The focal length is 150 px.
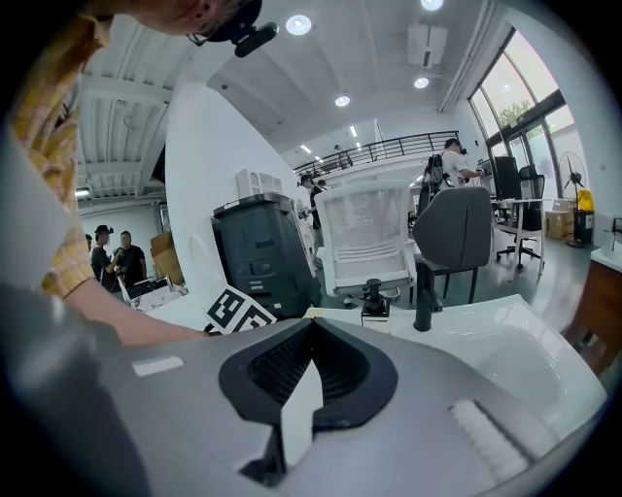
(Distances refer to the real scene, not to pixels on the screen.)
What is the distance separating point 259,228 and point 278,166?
3.024 metres

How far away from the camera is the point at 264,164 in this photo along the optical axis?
9.185 ft

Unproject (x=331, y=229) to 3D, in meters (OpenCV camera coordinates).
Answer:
(0.096, -0.080, 0.706)

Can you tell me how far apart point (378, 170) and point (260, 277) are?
17.582ft

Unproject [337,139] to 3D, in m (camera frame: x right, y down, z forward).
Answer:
(1.002, -4.207, 4.966)

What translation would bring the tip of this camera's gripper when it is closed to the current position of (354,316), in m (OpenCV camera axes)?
(0.131, 0.158, 0.292)

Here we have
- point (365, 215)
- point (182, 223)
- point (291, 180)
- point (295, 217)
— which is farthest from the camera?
point (291, 180)

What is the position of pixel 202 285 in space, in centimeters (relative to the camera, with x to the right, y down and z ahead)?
(-73.9, 27.0, 83.4)

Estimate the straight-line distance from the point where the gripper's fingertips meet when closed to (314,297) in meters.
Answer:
1.161

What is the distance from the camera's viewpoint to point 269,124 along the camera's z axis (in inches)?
172.08

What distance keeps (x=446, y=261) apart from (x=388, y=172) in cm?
513.5

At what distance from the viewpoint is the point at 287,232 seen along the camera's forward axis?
100.9 cm

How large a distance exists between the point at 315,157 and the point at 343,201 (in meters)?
6.287

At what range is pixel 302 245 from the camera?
1.218 m

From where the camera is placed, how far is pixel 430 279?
251mm

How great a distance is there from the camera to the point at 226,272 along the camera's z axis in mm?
1017

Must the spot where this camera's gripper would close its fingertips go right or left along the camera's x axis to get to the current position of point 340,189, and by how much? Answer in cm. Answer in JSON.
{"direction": "right", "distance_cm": 12.6}

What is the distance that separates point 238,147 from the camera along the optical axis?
2143 mm

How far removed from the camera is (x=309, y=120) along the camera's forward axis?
14.431 ft

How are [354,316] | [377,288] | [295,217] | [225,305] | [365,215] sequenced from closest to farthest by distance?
[225,305] → [377,288] → [354,316] → [365,215] → [295,217]

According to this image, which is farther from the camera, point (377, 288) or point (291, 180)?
point (291, 180)

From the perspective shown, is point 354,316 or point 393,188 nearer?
point 354,316

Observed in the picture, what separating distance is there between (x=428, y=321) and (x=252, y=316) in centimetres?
37.8

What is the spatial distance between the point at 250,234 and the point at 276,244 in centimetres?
19.2

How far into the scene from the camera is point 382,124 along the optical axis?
4.099m

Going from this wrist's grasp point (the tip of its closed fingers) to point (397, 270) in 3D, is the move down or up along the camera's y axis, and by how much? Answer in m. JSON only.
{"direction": "down", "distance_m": 0.072}
